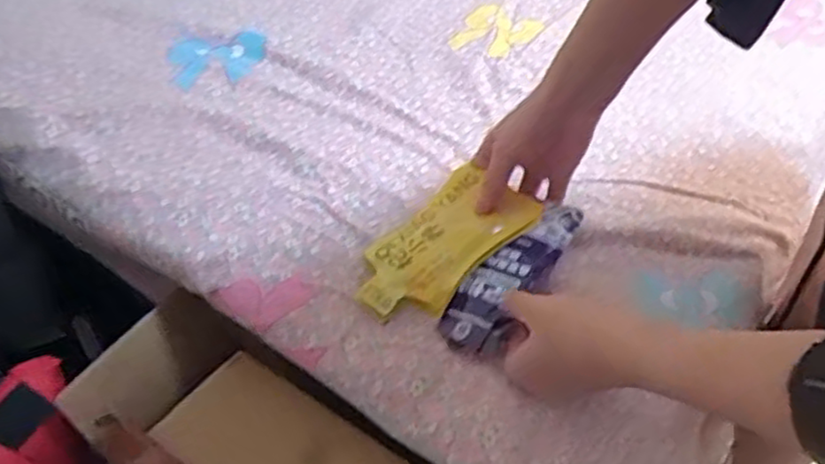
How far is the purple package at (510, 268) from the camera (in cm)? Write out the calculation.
Endpoints: (570, 205), (449, 342)
Physical span ≈ 14.1 cm
Span in the image = √((570 - 449)² + (342 - 205)²) = 183 px
Focal length ≈ 690 px
Distance from the camera = focal length × physical span / span in the image = 690 × 14.1 / 183 = 53.2 cm
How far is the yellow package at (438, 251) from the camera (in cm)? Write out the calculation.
Endpoints: (379, 318), (511, 189)
Physical span ≈ 14.6 cm
Span in the image = √((511 - 379)² + (318 - 189)²) = 185 px
Distance from the camera = focal length × physical span / span in the image = 690 × 14.6 / 185 = 54.5 cm
